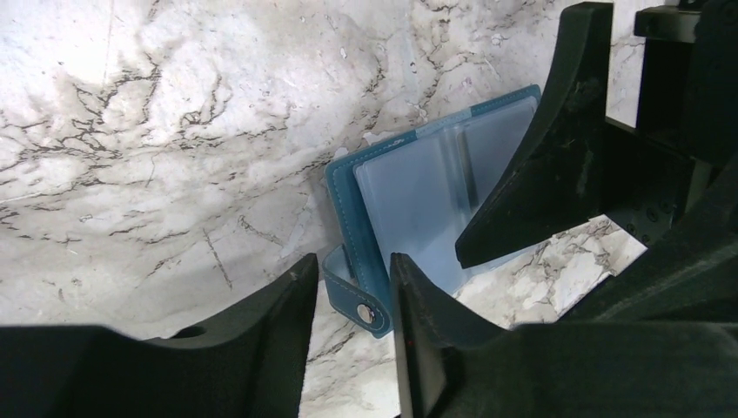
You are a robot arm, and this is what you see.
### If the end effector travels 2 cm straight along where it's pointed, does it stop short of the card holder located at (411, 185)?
yes

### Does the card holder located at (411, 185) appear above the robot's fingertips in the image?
yes

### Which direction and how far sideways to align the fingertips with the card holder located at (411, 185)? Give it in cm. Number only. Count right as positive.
2.7

